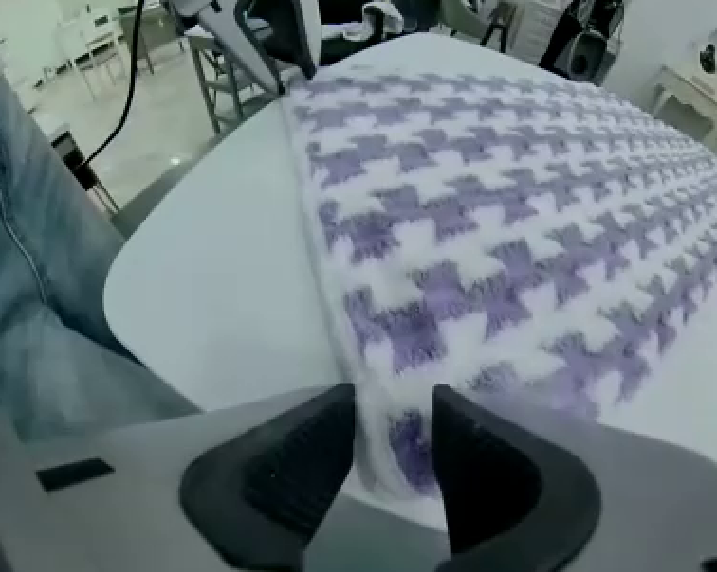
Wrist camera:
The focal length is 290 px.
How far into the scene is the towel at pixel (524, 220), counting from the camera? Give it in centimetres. About 15.5 cm.
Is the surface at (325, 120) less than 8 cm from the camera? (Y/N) N.
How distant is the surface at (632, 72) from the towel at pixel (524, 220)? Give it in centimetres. About 533.2 cm.
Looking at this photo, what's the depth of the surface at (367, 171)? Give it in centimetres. About 17.2 cm.
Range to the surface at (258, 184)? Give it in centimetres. About 17.6 cm.
